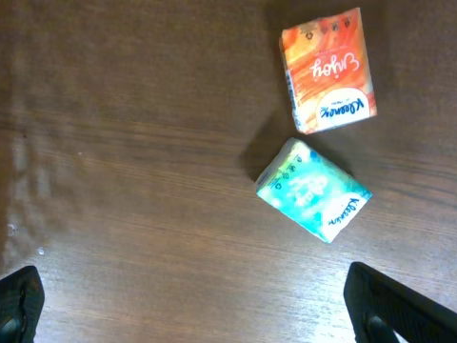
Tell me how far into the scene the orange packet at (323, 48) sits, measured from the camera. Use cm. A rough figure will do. It's roughly 21 cm from the lens.
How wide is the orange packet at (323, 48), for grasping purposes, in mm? Just about 55 mm.
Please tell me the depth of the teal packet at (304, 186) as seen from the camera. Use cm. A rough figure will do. The depth is 24 cm.
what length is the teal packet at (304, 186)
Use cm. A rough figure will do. Maybe 8 cm.
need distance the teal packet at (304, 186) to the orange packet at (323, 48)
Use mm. It comes to 99 mm.
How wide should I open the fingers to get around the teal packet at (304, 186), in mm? It measures about 52 mm.
